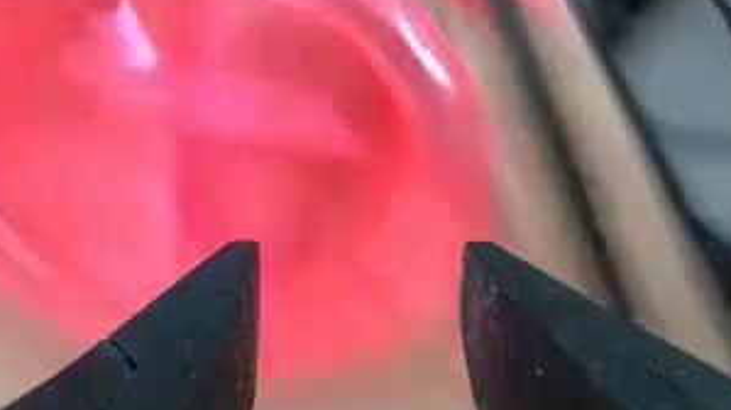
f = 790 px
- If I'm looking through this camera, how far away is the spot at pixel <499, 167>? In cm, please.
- 46.9 cm.
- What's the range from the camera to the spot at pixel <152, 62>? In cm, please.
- 22.9 cm.
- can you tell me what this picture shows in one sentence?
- a blurry close-up of a shiny, see-through pinkish-red object on a tan surface, with two dark gripper fingers in the foreground.
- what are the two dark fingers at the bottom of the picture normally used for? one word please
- gripping
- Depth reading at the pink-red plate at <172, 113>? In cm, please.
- 22.0 cm.
